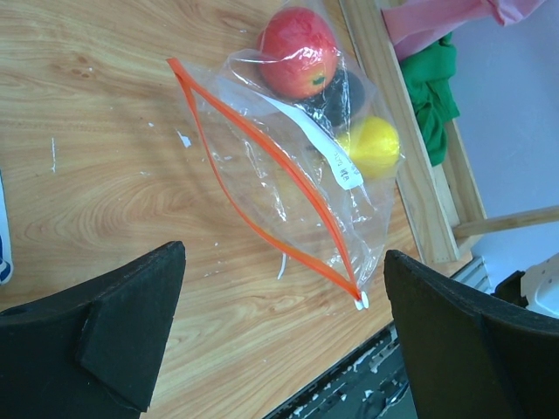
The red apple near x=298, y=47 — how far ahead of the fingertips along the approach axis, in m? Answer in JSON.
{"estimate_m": 0.227}

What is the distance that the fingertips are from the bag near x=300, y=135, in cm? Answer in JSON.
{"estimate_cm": 11.6}

